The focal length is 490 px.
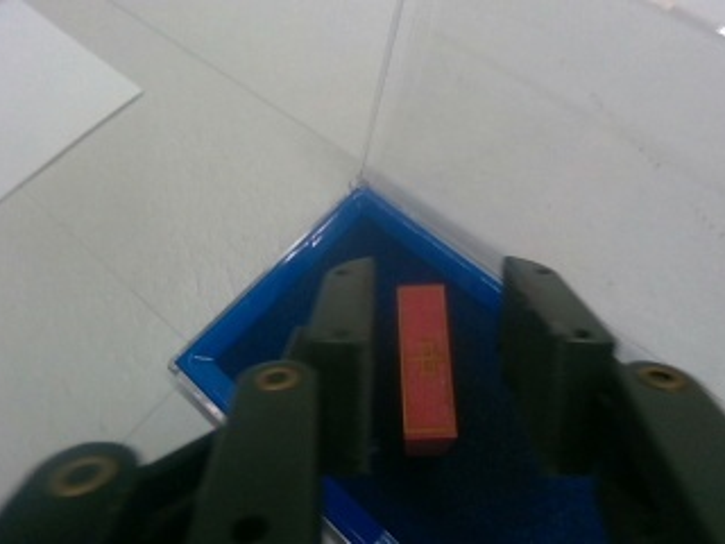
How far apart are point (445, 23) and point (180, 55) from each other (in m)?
0.122

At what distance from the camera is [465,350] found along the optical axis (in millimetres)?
144

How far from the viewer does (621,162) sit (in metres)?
0.184

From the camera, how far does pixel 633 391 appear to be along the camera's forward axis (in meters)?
0.064

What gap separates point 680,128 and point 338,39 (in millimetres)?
151

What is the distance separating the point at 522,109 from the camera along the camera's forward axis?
7.83 inches

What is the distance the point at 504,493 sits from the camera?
0.126 metres

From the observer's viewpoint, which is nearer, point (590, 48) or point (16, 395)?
point (16, 395)

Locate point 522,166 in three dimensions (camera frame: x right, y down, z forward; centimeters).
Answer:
(6.2, -4.1, 18.7)

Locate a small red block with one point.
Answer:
(424, 363)

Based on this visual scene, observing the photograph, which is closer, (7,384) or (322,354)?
(322,354)

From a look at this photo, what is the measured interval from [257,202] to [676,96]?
0.177 m

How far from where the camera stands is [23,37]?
242 millimetres

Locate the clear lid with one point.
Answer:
(615, 171)

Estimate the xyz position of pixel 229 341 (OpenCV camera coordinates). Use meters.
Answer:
(-0.039, 0.021, 0.150)

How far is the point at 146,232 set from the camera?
0.622 ft

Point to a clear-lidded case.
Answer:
(254, 329)

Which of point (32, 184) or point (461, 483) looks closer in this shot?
point (461, 483)

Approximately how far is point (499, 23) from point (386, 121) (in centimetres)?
7.7

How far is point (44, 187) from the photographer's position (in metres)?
0.203
